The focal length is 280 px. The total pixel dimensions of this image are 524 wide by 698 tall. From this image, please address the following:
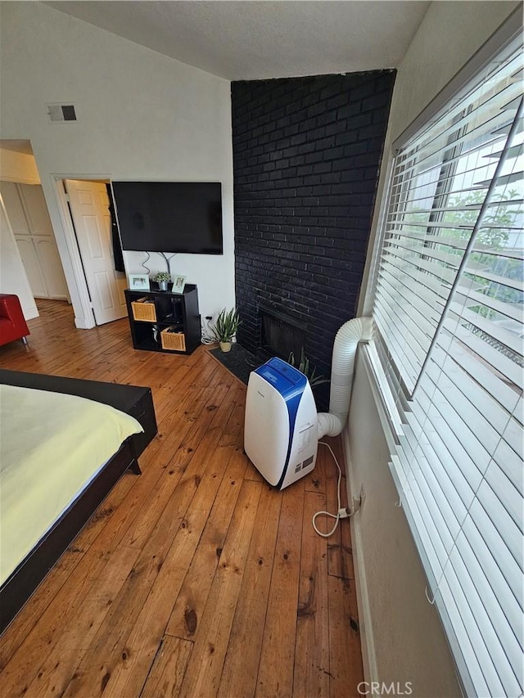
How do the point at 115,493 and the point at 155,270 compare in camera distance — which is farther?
the point at 155,270

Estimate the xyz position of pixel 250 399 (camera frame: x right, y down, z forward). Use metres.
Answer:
(-0.07, 0.30, 1.68)

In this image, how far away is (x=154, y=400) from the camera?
8.34ft

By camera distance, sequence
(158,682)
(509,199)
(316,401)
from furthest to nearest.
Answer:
(316,401), (158,682), (509,199)

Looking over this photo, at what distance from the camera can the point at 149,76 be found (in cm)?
275

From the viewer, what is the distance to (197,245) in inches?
124

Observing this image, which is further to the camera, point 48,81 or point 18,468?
point 48,81

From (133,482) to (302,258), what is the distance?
77.3 inches

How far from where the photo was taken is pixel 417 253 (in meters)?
1.10

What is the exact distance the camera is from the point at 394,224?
1.49 meters

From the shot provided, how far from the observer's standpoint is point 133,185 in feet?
10.1

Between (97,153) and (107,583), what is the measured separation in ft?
12.7

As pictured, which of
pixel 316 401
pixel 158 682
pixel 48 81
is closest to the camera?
pixel 158 682

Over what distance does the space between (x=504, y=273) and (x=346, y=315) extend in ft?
4.69

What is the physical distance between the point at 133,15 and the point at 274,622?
3814 mm

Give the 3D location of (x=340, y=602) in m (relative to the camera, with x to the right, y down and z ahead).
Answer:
(0.34, 1.09, 1.22)

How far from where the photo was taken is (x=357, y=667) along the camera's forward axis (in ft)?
3.44

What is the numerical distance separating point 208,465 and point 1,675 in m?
1.11

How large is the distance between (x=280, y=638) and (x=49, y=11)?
5.05 meters

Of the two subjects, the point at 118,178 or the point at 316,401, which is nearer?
the point at 316,401

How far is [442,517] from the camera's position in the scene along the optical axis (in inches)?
27.0

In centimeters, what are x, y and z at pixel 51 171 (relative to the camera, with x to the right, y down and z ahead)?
(-246, -208, 332)

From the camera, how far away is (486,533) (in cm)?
52
